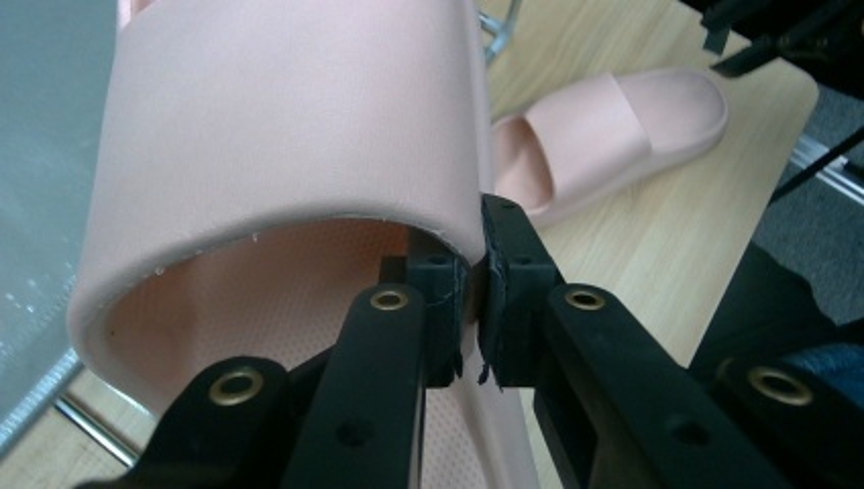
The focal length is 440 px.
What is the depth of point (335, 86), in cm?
9.3
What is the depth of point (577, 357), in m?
0.066
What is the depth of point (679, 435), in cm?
5.3
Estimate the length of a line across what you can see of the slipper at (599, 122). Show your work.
Physical span ≈ 9.7 cm
Edge pixels: (581, 82), (628, 184)
Span in the image = √((628 − 581)² + (184 − 82)²) = 112 px
